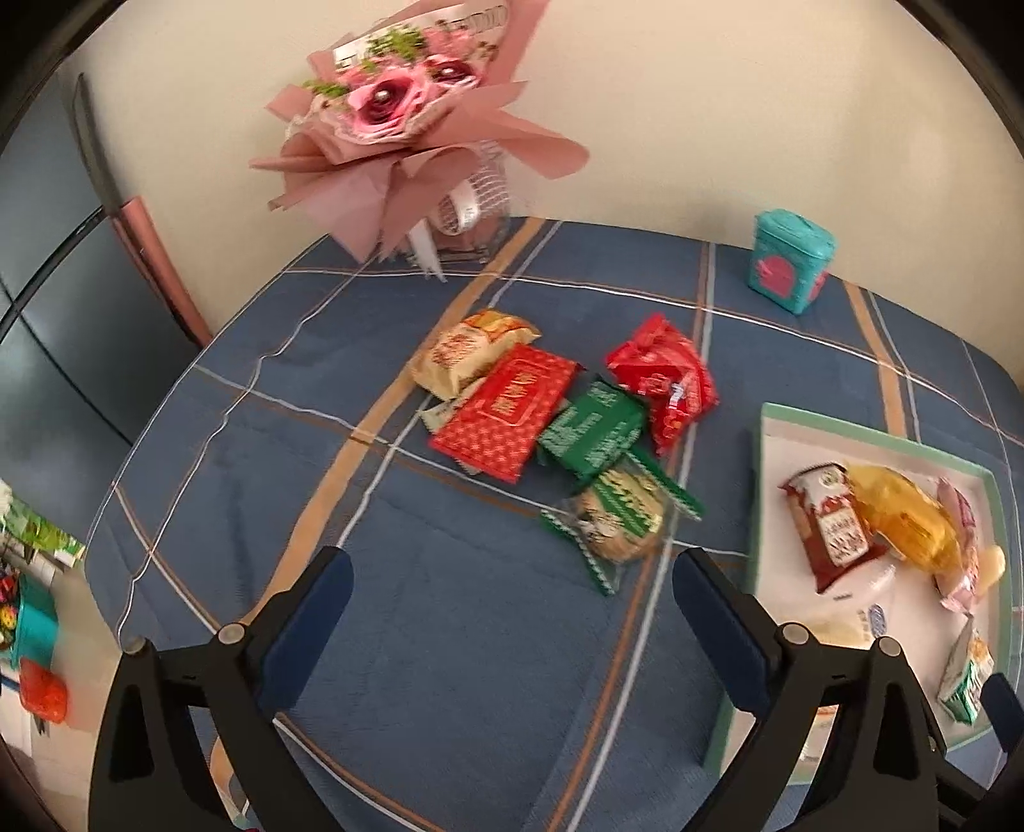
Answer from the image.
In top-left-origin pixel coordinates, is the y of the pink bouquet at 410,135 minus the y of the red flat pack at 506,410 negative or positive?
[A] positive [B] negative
B
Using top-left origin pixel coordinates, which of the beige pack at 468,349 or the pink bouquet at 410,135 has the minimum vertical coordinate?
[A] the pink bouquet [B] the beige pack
A
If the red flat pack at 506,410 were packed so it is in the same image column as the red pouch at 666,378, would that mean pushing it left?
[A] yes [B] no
B
